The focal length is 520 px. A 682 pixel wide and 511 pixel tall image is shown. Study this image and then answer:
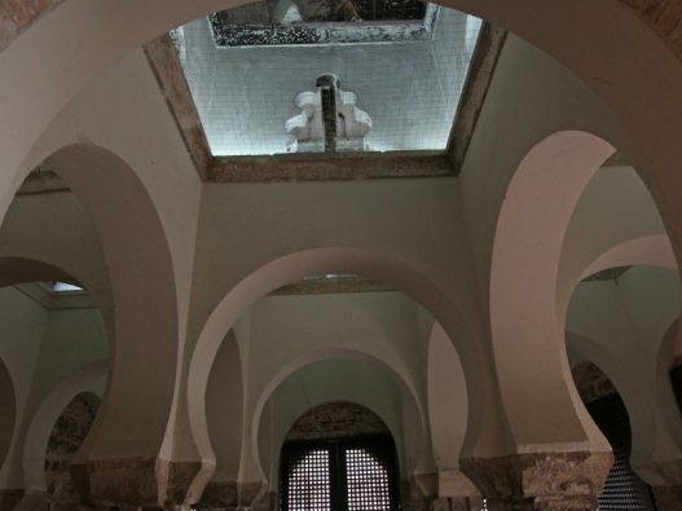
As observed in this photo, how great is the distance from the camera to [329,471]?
11.1 m

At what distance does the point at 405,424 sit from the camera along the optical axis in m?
9.43

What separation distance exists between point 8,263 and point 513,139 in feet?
15.8

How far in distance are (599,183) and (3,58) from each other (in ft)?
16.8

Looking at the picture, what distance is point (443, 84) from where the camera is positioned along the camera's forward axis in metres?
5.44

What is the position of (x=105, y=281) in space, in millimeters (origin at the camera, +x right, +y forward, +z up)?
(-2209, 4874, -253)

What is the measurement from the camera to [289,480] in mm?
11096

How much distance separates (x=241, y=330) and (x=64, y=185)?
2.70 meters

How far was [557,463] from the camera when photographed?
357 centimetres

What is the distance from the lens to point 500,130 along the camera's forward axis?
4.08 m

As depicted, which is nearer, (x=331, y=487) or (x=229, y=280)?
(x=229, y=280)

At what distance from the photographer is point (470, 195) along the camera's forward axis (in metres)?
4.86

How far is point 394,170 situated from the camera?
5.22 meters

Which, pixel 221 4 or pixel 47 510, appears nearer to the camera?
pixel 221 4

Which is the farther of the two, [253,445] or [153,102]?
[253,445]

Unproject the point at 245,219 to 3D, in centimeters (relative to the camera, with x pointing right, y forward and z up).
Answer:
(-92, 503, 34)

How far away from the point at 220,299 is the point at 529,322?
2668 millimetres

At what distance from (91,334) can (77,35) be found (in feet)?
21.2

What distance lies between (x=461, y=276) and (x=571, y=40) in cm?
269

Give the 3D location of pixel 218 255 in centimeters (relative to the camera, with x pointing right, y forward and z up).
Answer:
(-114, 483, -1)

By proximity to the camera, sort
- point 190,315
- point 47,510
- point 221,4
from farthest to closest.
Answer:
point 47,510 → point 190,315 → point 221,4

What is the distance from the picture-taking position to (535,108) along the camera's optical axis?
3494mm

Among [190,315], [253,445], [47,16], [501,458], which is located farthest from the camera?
[253,445]
